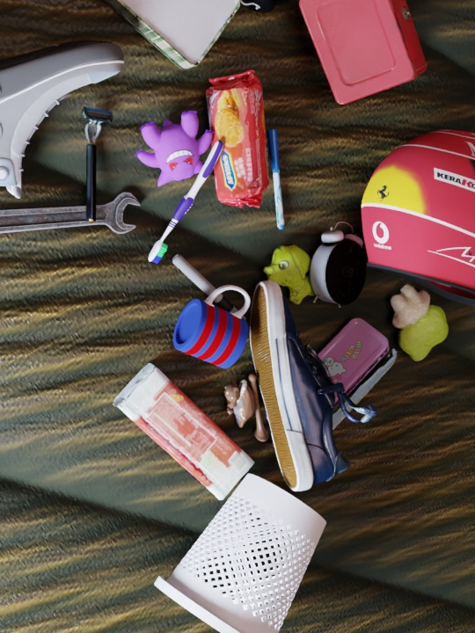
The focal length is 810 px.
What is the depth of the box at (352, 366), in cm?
122.4
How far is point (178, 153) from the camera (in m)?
1.03
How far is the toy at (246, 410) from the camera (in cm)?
116.7
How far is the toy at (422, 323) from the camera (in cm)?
125.6
